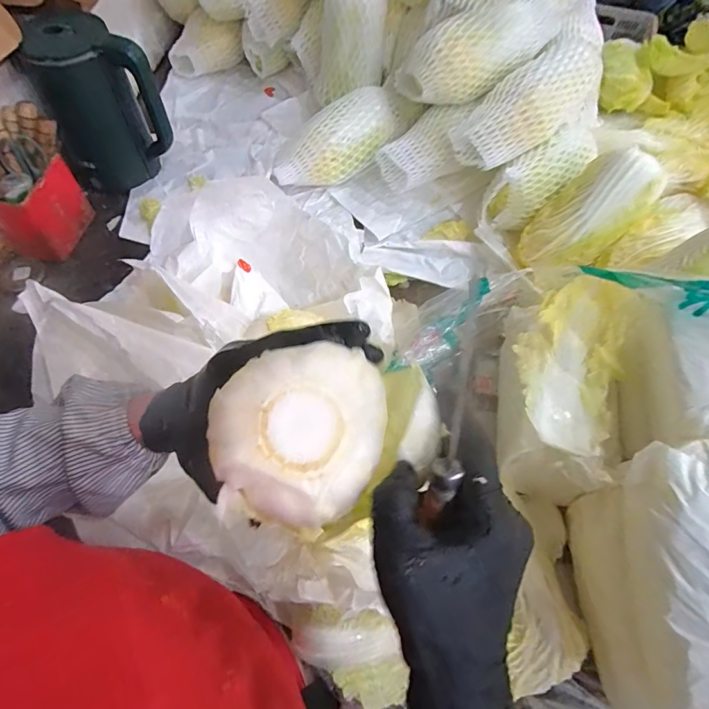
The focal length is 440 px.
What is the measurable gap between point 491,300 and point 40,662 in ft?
1.647

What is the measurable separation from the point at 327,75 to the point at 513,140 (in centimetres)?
36.1

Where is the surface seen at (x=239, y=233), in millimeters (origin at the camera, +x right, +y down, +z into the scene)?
(-174, -180, 647)

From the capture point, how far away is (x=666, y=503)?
0.340 m

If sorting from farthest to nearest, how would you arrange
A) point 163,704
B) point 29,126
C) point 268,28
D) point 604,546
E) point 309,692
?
point 268,28
point 29,126
point 604,546
point 309,692
point 163,704

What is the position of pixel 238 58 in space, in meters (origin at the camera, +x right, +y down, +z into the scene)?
(-0.246, -0.614, 0.911)

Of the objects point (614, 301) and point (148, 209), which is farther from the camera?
point (148, 209)

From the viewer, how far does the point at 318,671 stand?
1.353 ft

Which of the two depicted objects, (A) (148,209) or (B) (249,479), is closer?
(B) (249,479)

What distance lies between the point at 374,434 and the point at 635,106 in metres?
0.982

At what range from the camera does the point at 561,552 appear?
47.6 cm

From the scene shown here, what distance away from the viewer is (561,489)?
0.478 metres

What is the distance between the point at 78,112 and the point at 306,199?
1.255 ft

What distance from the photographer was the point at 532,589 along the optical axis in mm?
445

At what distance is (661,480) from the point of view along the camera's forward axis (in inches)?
13.66

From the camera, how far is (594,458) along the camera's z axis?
45.2 centimetres

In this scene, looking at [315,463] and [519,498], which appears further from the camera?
[519,498]

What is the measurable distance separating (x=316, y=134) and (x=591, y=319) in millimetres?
504

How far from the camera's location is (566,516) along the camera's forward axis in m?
0.488

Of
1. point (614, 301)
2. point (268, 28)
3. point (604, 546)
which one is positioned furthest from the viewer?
point (268, 28)

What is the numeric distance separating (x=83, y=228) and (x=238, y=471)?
0.679 metres

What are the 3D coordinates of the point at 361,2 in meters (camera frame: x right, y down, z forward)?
(0.006, -0.567, 0.727)

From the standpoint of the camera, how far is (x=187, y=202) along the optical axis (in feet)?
2.080
